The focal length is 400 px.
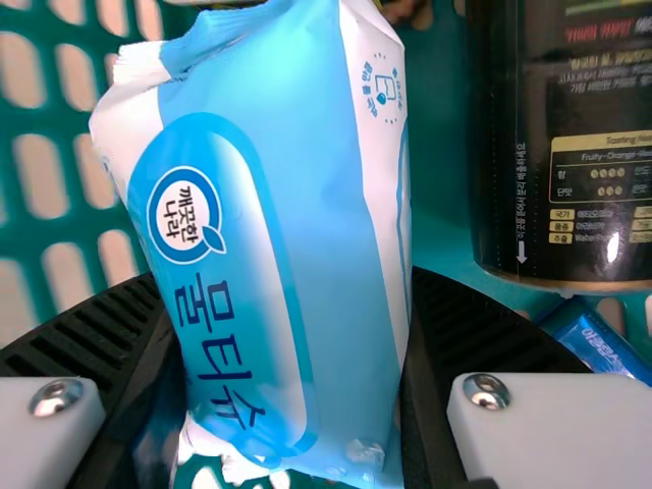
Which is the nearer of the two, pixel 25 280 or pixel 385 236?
pixel 385 236

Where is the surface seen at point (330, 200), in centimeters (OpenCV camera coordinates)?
(0.1, -0.7, 7.7)

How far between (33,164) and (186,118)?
0.246 ft

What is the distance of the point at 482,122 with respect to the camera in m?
0.12

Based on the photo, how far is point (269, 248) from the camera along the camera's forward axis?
0.08m

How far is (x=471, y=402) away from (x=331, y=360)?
0.03 metres

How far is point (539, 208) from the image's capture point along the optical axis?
0.11 metres

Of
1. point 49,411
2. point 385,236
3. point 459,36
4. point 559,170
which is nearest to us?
point 49,411

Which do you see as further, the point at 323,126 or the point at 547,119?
the point at 547,119

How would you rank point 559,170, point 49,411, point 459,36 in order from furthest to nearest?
point 459,36 → point 559,170 → point 49,411

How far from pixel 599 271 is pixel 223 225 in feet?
0.33

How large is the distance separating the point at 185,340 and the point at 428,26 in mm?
140

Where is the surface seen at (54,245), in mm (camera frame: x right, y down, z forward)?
(-84, 2, 121)

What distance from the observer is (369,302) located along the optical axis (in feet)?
0.27

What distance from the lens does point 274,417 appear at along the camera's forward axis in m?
0.09

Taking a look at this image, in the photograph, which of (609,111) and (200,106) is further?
(609,111)

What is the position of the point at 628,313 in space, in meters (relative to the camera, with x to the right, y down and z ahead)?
(0.125, 0.031, 0.163)

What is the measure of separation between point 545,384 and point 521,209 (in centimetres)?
6.1

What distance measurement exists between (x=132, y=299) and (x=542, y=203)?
11.1cm

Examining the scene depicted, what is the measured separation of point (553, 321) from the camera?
0.521 ft

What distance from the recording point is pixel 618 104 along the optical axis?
9.6 cm

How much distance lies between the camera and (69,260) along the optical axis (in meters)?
0.12

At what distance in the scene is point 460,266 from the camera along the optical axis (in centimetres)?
16.8
